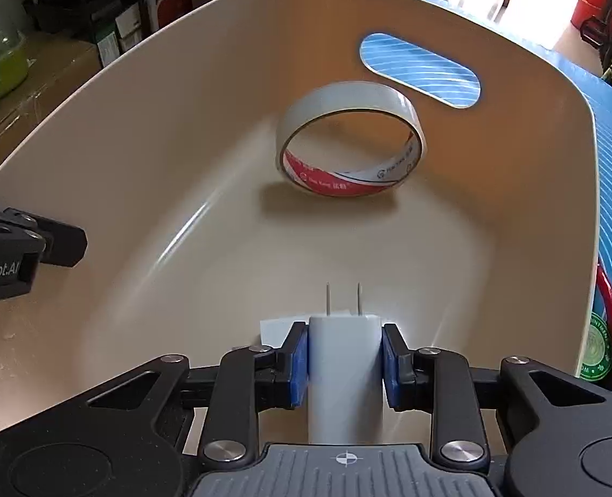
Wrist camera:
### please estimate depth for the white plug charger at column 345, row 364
4.6 inches

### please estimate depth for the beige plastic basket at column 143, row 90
6.6 inches

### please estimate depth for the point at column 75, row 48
27.8 inches

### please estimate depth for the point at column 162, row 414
2.7 inches

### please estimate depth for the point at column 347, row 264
9.2 inches

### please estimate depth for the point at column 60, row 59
27.1 inches

